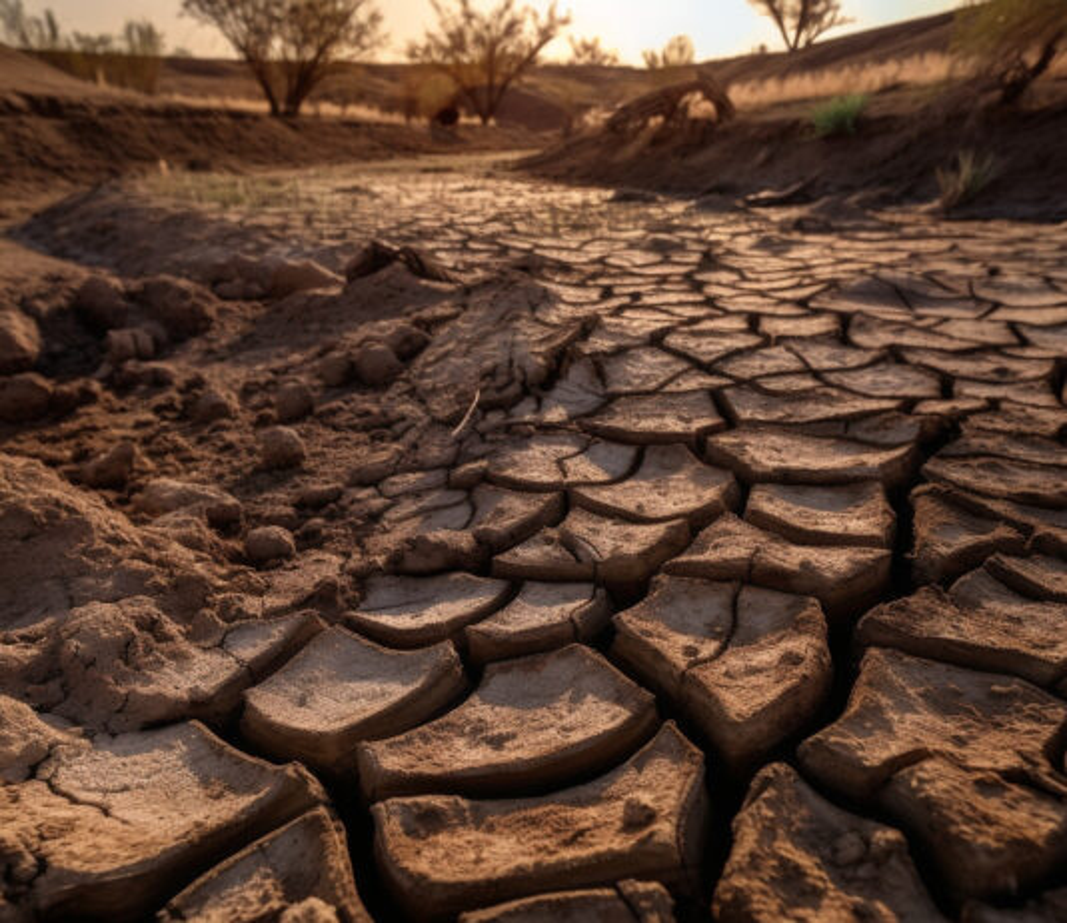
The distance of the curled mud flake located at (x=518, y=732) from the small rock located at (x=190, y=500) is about 40.0cm.
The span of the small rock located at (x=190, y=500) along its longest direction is 10.2cm.
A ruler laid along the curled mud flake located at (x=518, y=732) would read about 23.7cm.
